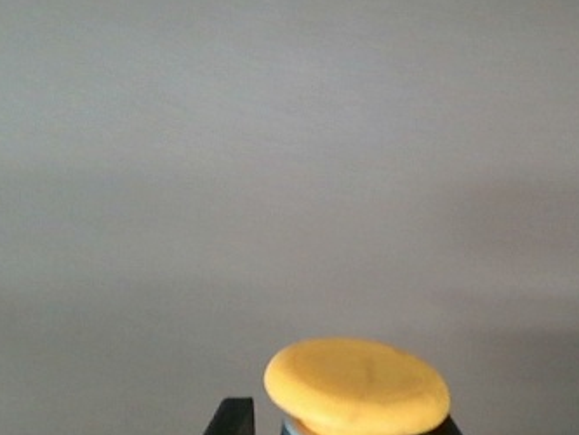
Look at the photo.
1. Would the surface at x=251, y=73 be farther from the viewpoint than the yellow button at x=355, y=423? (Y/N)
Y.
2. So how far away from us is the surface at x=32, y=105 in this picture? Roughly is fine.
Roughly 32cm.
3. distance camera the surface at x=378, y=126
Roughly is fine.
Roughly 27cm.
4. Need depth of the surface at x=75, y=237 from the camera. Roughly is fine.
Roughly 32cm.
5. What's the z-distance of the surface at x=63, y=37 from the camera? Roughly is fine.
Roughly 31cm.
